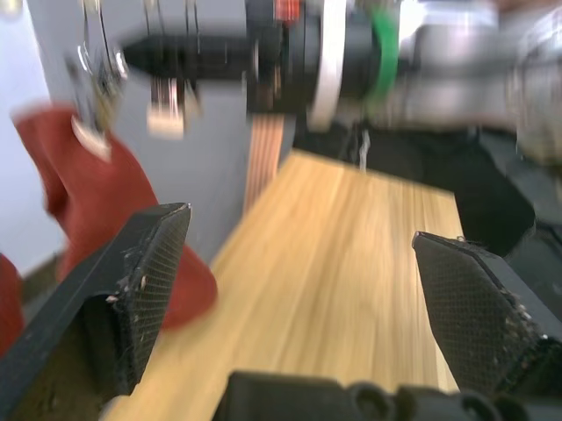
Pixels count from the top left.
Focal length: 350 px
> Depth of the point at (87, 377) from the viewer?
62 mm
> How far from the camera would you say the point at (464, 308) is?
80 mm
> From the camera's point of view, is the point at (363, 323) or the point at (118, 271) farther away?
The point at (363, 323)
> Tell me the distance between the point at (363, 323) and the point at (404, 310).
56 mm
> Tell me the distance between the point at (118, 271) and the point at (87, 377).
19 mm
